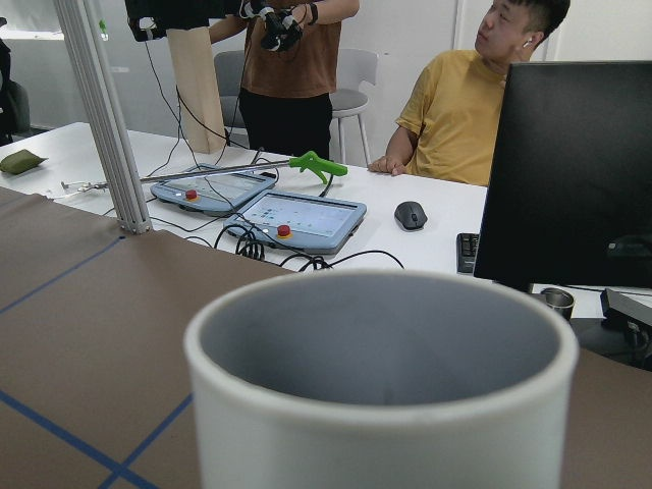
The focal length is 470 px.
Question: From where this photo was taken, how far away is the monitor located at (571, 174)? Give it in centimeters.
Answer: About 60.0 centimeters

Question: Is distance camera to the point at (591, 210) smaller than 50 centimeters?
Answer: No

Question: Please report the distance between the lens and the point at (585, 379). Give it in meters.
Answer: About 0.580 meters

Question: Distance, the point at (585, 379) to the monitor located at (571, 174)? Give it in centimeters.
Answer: About 25.7 centimeters

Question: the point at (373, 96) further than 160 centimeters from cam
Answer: Yes

